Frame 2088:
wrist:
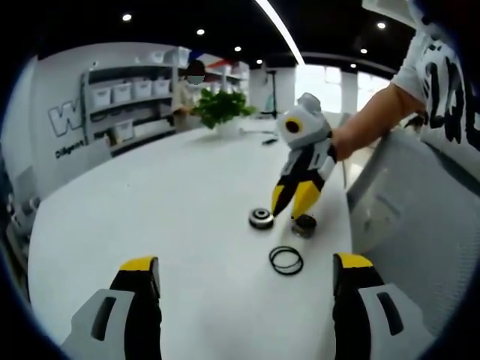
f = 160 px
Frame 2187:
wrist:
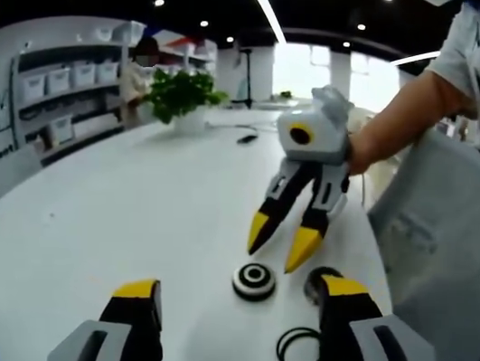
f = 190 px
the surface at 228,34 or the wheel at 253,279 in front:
wheel at 253,279
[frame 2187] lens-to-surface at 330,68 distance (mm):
3959
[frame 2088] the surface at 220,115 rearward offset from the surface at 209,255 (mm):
606
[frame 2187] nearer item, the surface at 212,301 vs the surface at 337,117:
surface at 212,301
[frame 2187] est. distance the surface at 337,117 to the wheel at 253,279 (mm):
187
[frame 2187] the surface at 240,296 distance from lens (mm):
161
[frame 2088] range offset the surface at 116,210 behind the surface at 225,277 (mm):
120
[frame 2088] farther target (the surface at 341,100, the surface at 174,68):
surface at 341,100
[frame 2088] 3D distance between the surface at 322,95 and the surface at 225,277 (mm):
5267
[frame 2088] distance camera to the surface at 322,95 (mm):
3902
